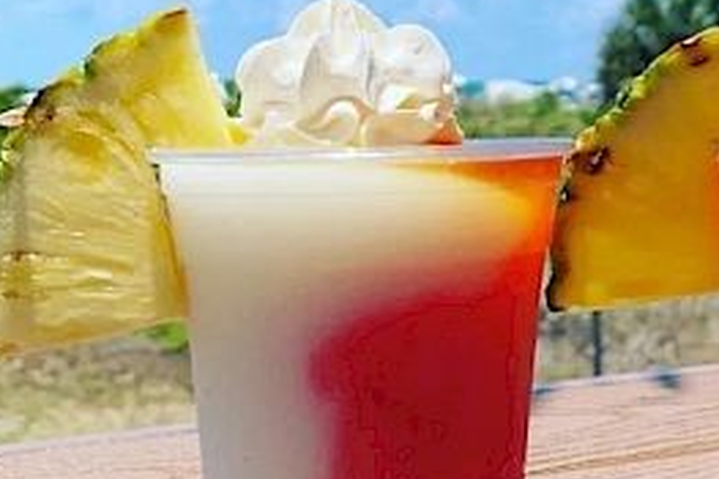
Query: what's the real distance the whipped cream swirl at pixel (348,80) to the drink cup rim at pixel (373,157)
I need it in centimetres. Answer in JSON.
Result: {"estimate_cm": 2.9}
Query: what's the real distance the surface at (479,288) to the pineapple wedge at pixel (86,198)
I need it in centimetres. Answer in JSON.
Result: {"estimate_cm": 9.2}
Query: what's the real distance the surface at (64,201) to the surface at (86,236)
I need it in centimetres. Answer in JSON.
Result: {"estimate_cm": 1.0}
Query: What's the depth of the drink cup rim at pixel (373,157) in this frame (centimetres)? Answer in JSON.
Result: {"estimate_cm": 61.2}
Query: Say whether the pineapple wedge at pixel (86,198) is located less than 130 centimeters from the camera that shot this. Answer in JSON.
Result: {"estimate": true}
